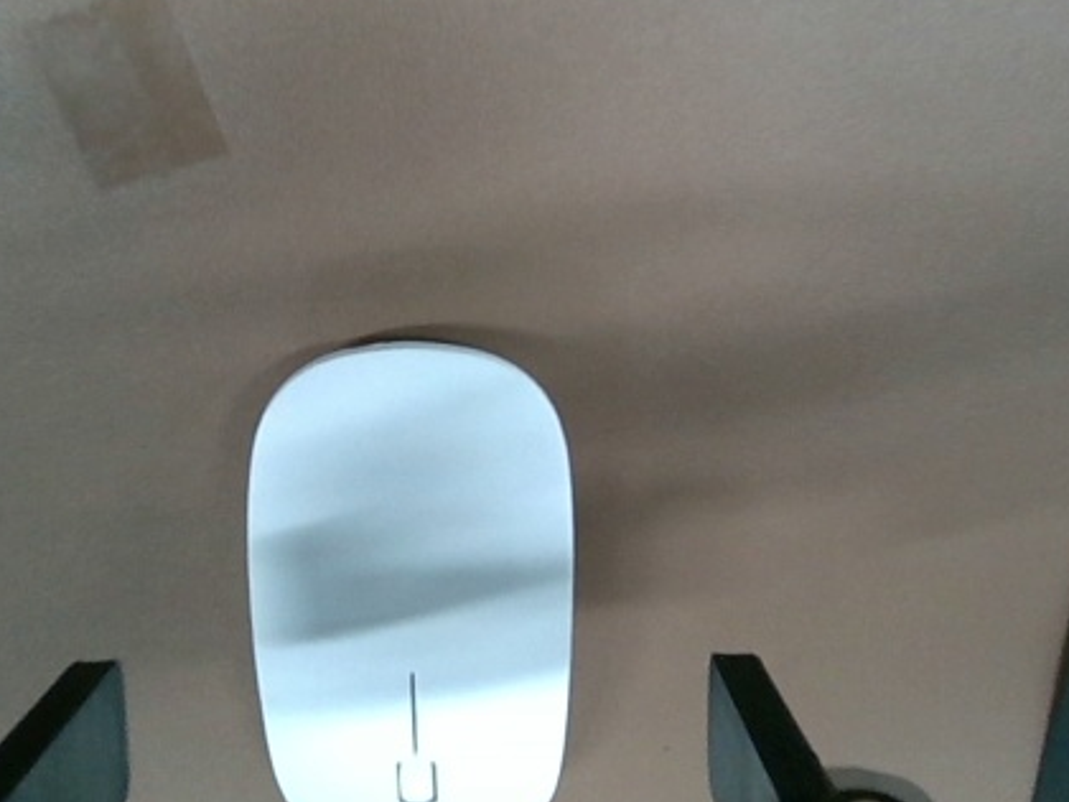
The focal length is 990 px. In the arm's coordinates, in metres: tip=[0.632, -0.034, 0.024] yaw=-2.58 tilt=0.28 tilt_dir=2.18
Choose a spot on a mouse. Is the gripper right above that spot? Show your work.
Mouse: pixel (413, 612)
Where the gripper would land: (426, 594)
Error right in the image ≈ -0.003 m
Error up in the image ≈ -0.004 m
Image right, in the arm's axes = (cos(yaw), sin(yaw)) = (cos(-2.58), sin(-2.58)) = (-0.846, -0.533)
Image up, in the arm's axes = (-sin(yaw), cos(yaw)) = (0.533, -0.846)
Move = error right × image right + error up × image up = -0.003 × (-0.846, -0.533) + (-0.004) × (0.533, -0.846) = (0.000, 0.005) m
New position = tip + move = (0.632, -0.034) + (0.000, 0.005) = (0.632, -0.029) m
Distance to move = √(0.000² + 0.005²) = 0.005 m
Lined up (within 0.02 m)? 0.005 < 0.02, so yes
